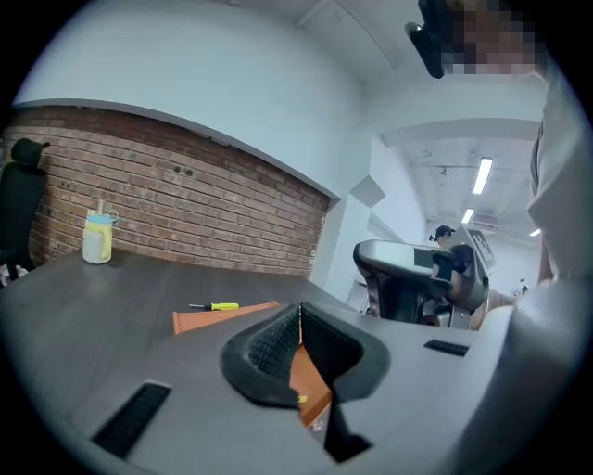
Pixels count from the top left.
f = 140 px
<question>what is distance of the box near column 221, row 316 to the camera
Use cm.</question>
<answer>Estimated at 24.4 centimeters.</answer>
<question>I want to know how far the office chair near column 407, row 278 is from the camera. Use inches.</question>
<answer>Roughly 4.4 inches from the viewpoint.</answer>
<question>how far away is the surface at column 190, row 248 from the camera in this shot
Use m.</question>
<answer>About 0.678 meters from the camera.</answer>
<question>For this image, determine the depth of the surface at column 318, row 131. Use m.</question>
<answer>Close to 0.896 meters.</answer>
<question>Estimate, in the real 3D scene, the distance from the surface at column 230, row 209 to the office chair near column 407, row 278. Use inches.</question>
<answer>roughly 33.9 inches</answer>
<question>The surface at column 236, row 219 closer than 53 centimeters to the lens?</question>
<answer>No</answer>
